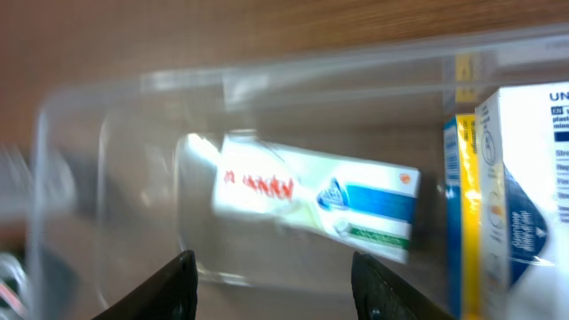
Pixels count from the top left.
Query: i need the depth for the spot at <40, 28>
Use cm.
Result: approx. 29.2 cm
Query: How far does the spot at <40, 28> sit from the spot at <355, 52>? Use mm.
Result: approx. 318 mm
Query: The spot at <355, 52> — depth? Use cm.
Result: approx. 19.8 cm
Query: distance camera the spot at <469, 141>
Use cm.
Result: approx. 14.1 cm
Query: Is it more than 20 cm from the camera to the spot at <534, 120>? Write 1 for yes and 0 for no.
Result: 0
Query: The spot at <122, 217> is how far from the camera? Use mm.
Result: approx. 247 mm
